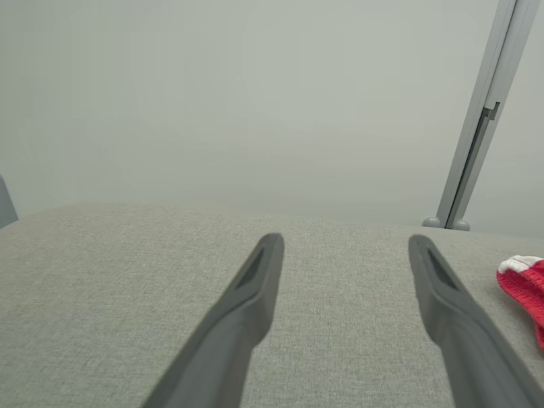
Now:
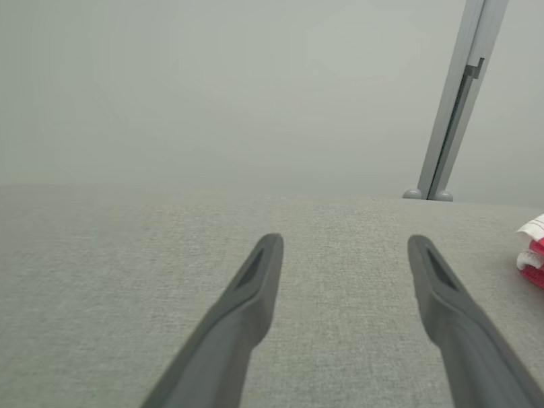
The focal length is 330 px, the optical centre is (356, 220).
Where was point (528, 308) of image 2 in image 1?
[529, 323]
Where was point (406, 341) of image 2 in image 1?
[427, 343]
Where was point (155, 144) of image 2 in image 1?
[203, 169]
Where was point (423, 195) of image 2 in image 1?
[442, 223]
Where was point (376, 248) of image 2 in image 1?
[401, 268]
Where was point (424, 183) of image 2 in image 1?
[443, 212]
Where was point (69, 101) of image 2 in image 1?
[134, 130]
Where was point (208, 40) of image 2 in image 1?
[257, 83]
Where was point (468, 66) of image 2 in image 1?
[485, 108]
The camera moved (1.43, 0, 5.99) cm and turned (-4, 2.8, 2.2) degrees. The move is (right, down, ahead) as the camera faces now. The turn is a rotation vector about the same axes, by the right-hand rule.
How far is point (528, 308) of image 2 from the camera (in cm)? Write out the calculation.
In image 1: (529, 323)
Lens distortion: small
Corrected for the turn = (529, 323) rotated by (4, -2.8, -2.2) degrees = (509, 290)
Parallax in x = 509 - 528 = -19 px
Pixels from centre = 509 - 356 = 153 px
Depth = (focal length * move right - pixels from centre * move ahead) / parallax = (330 * 1.43 - 153 * 5.99) / (-19) = (471.9 - 916.47) / (-19) = -444.57 / (-19) = 23.4 cm
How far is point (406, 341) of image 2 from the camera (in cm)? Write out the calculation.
In image 1: (427, 343)
Lens distortion: small
Corrected for the turn = (427, 343) rotated by (4, -2.8, -2.2) degrees = (413, 314)
Parallax in y = 314 - 341 = -27 px
Pixels from centre = 314 - 220 = 94 px
Depth = (focal length * move down - pixels from centre * move ahead) / parallax = (330 * 0 - 94 * 5.99) / (-27) = (0 - 563.06) / (-27) = -563.06 / (-27) = 20.9 cm
